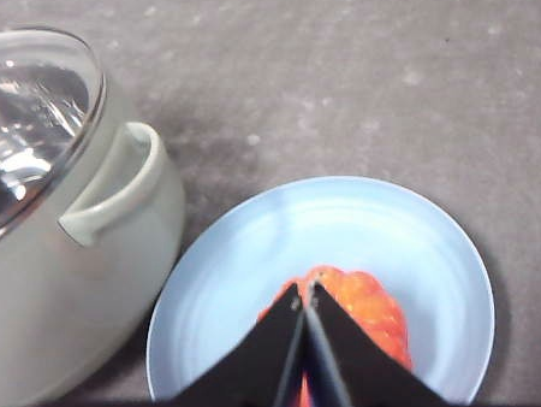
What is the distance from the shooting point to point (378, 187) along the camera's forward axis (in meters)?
0.356

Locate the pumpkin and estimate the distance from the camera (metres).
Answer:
(375,319), 0.264 metres

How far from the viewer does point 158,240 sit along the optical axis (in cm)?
33.4

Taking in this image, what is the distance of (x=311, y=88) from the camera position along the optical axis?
48.4cm

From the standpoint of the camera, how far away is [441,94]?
0.429 metres

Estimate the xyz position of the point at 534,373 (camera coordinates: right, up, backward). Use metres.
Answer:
(0.137, -0.089, -0.277)

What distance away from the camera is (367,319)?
26.3cm

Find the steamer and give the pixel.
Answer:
[19, 279]

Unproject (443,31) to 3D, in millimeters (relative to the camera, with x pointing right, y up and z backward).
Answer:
(156, 156, -481)

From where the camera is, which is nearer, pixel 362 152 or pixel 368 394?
pixel 368 394

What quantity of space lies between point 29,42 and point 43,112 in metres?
0.053

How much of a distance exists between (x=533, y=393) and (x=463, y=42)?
1.005 ft

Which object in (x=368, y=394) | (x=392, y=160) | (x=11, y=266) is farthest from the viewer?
(x=392, y=160)

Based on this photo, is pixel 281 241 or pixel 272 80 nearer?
pixel 281 241

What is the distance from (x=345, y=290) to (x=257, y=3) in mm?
435

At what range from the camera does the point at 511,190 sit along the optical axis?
35.2cm

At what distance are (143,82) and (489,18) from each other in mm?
344

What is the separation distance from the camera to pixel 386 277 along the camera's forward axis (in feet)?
1.110

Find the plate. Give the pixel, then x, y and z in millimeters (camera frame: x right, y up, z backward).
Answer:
(333, 230), at (43, -19, -370)

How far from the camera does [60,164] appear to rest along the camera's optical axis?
0.280 metres
